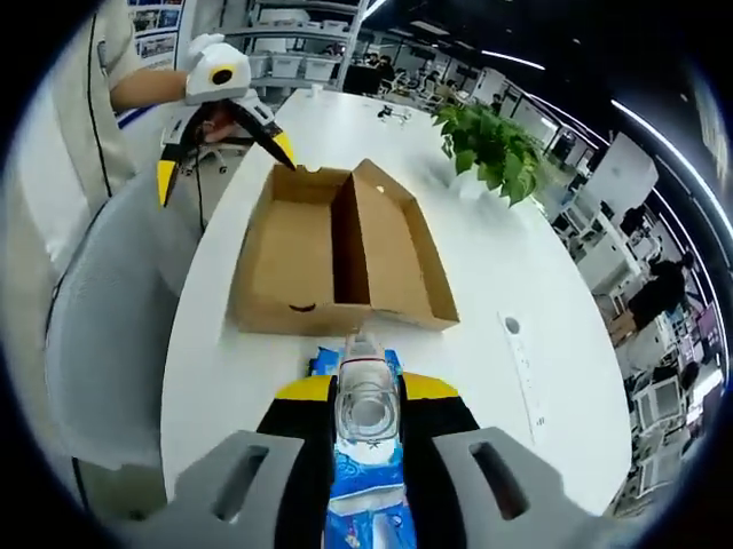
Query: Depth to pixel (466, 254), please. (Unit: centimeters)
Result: 51.6 centimeters
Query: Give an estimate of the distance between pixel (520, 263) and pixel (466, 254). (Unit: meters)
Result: 0.199 meters
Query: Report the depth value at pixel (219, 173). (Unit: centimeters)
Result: 165.8 centimeters
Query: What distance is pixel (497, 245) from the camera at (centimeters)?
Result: 58.2 centimeters
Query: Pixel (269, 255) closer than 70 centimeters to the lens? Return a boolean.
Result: true
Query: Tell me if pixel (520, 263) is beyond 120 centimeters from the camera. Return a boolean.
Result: false
